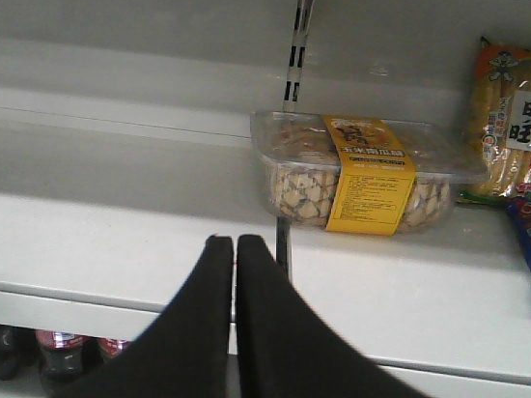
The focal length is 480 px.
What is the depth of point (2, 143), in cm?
66.2
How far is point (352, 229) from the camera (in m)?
0.51
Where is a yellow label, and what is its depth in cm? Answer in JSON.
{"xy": [377, 176], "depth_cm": 47.1}
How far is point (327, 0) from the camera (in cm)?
61.4
